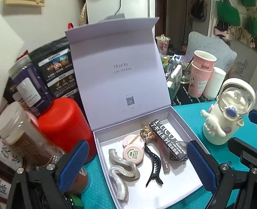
The distance from the camera to the round pink compact at pixel <133, 153> is 10.4 inches.
The distance from the camera to pixel <39, 153> is 5.6 inches.
The distance from the camera to the wavy pearl-grey hair clip at pixel <124, 172> is 9.0 inches.
The distance from the camera to the gold trinket at pixel <147, 132> is 12.0 inches.
The distance from the camera to the slim brownish tube at pixel <163, 157> is 10.5 inches.
The distance from the camera to the red canister at pixel <64, 124> is 7.8 inches.
Comparing how far pixel <96, 76> and pixel <179, 107> are from the camera, the nearer is pixel <96, 76>.
